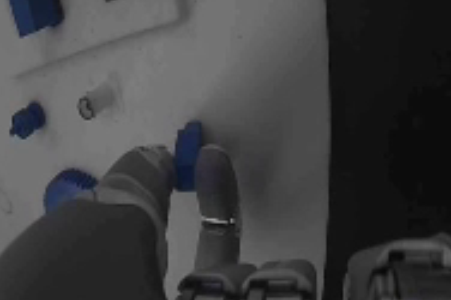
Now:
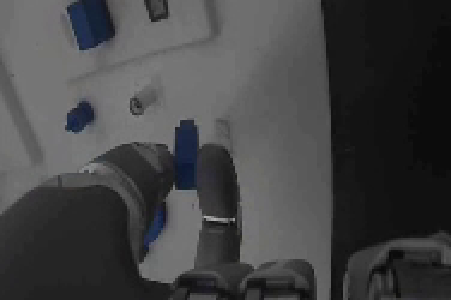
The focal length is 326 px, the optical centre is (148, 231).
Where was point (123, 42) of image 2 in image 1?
[73, 27]
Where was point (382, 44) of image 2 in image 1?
[398, 37]
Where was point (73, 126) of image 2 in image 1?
[19, 130]
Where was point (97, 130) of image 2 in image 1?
[48, 137]
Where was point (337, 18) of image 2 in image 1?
[341, 0]
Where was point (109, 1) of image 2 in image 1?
out of view
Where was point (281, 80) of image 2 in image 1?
[268, 78]
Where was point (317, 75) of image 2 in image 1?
[314, 73]
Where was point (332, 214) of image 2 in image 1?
[324, 250]
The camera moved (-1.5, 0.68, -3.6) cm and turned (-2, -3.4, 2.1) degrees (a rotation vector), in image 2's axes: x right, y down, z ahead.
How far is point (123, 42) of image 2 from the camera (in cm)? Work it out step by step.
Match in image 1: (73, 27)
Lens distortion: too large to triangulate
Depth ≈ 17.2 cm
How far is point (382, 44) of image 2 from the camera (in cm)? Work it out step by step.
Match in image 1: (398, 37)
Lens distortion: too large to triangulate
Depth ≈ 11.6 cm
